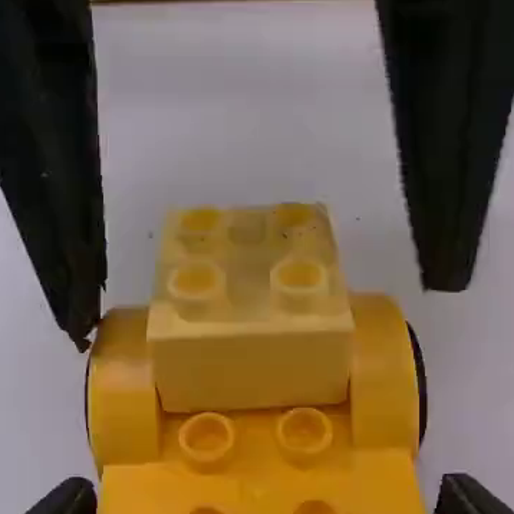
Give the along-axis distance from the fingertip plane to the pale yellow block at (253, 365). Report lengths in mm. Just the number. 7
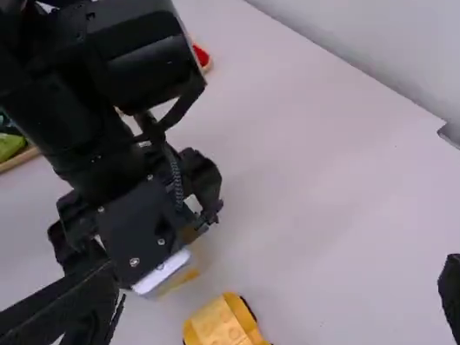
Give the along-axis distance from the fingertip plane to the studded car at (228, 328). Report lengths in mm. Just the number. 111
